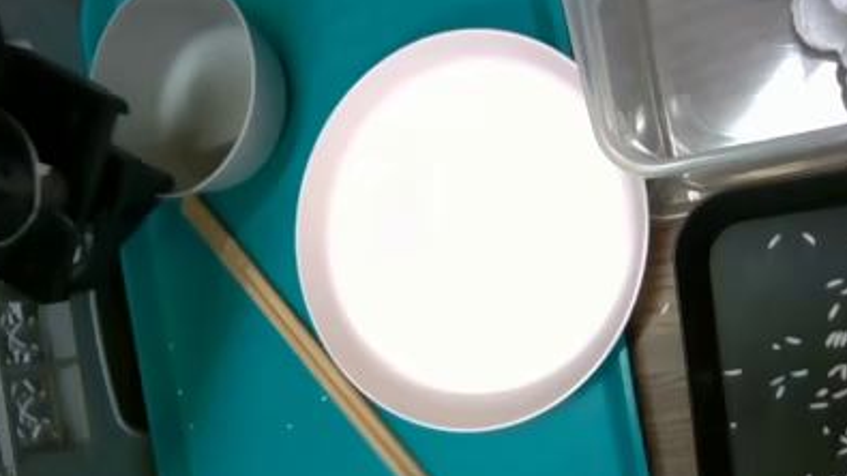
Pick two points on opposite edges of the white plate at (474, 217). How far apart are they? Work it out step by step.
Actual span ≈ 18.7 cm
Edge pixels: (371, 71), (561, 397)
Span in the image = sqrt((561 - 371)^2 + (397 - 71)^2) = 377 px
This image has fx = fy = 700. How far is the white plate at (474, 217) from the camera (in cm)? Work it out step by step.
Distance from the camera = focal length * actual span / span in the image = 700 * 18.7 / 377 = 34.7 cm
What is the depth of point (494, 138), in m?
0.34
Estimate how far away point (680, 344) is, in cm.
30.9
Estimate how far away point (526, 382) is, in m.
0.34
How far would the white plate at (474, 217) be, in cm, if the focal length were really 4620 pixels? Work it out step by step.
Distance from the camera = focal length * actual span / span in the image = 4620 * 18.7 / 377 = 229.2 cm
